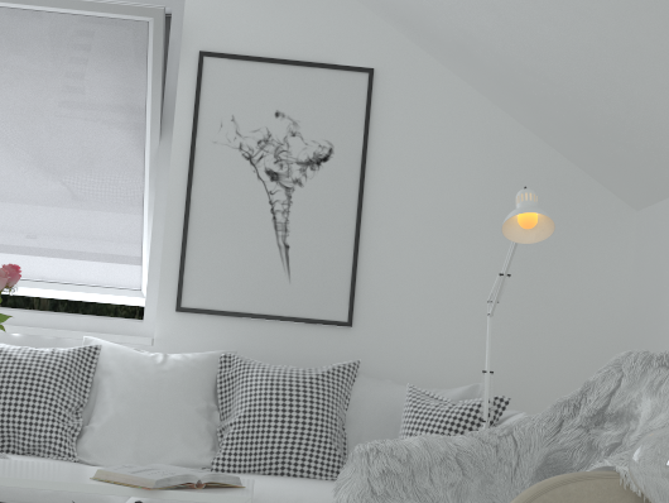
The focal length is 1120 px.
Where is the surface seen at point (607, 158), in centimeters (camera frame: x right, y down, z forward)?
(106, -36, 441)

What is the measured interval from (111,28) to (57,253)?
104 centimetres

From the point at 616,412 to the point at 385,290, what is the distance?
1.88 meters

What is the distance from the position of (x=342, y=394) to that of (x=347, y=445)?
19 cm

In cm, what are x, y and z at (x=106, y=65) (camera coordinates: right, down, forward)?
(-93, -76, 465)

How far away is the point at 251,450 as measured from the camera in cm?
390

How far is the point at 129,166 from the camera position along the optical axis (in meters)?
4.83

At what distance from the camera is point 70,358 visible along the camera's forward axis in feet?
13.4

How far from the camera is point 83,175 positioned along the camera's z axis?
4844 millimetres

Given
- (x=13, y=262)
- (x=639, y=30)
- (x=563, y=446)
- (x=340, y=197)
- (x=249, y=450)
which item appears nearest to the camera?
(x=563, y=446)

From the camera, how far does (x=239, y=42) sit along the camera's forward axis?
184 inches

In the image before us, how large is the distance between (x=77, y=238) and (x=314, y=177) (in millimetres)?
1133

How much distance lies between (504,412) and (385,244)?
103 centimetres

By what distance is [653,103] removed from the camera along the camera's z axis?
3710 mm

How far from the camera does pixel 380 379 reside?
4230mm

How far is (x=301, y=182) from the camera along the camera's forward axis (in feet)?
15.2

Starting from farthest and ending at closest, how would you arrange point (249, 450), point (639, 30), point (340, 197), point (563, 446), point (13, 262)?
1. point (13, 262)
2. point (340, 197)
3. point (249, 450)
4. point (639, 30)
5. point (563, 446)

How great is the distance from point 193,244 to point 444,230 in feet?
3.39

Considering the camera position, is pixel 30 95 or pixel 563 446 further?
pixel 30 95

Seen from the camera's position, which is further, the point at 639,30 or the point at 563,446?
the point at 639,30

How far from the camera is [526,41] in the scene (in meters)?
3.95

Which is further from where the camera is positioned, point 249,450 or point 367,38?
point 367,38

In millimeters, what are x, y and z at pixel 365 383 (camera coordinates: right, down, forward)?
(115, 492, 4153)
